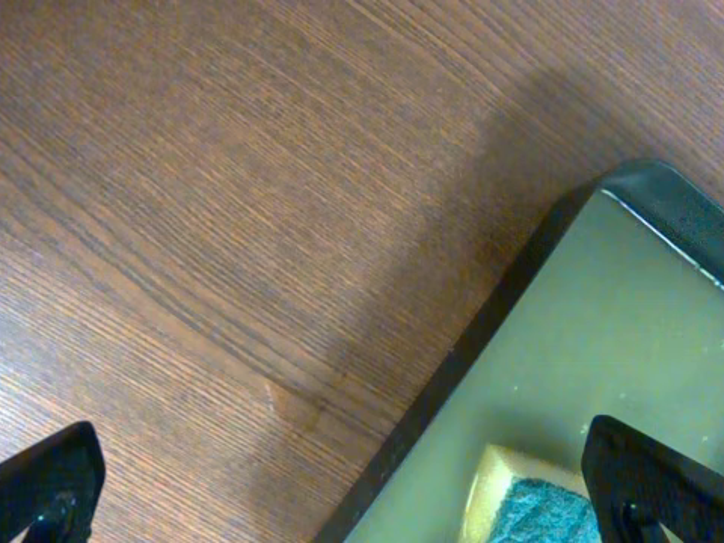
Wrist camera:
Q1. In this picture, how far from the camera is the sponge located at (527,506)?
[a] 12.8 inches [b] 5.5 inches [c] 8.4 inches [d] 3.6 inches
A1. c

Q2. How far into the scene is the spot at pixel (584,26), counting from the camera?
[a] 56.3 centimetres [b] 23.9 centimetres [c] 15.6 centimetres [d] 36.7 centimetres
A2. b

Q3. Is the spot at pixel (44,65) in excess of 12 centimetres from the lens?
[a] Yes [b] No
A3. a

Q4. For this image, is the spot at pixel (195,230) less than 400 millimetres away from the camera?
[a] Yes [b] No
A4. a

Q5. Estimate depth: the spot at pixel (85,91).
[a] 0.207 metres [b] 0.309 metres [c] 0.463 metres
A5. a

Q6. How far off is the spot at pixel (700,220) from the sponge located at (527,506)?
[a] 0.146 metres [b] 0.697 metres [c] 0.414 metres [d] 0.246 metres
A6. a

